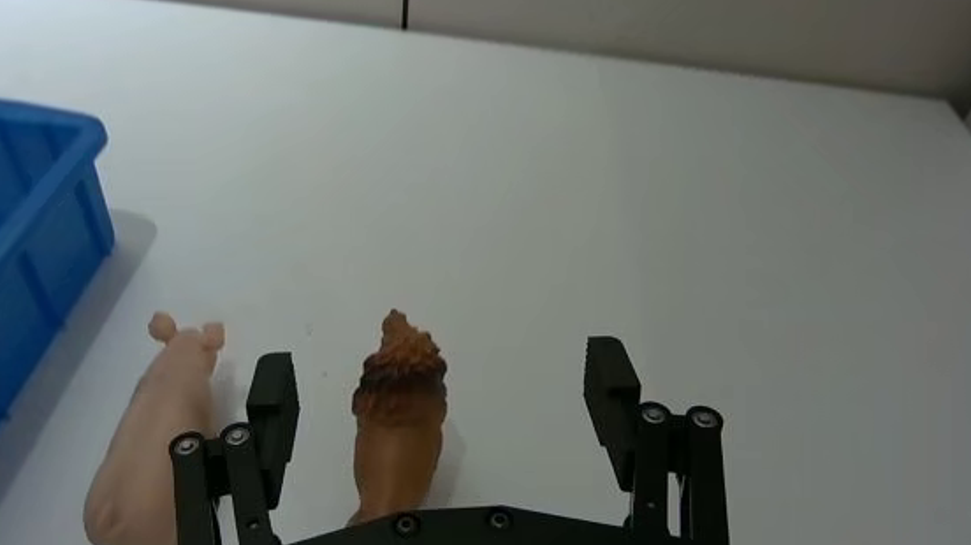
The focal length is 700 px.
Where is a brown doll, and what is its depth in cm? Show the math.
Location: (401, 394)
Edges: (355, 416), (443, 417)
Size in the image = √((443 - 355)² + (417 - 416)²) = 88 px
True size ≈ 3.1 cm
Depth = focal length × true size / size in the image = 700 × 3.1 / 88 = 24.7 cm
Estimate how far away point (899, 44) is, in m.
0.507
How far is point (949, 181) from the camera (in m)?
0.450
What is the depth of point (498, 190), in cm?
42.0
